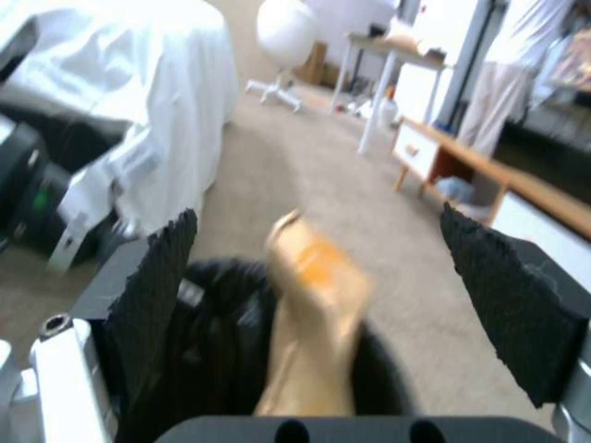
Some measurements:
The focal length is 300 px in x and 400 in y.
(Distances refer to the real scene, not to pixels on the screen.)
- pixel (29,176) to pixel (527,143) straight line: 7 ft.
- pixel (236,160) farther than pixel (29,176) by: 5 ft.
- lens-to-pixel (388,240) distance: 5 ft.
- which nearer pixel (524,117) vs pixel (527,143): Pixel (527,143).
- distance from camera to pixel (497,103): 7 ft.
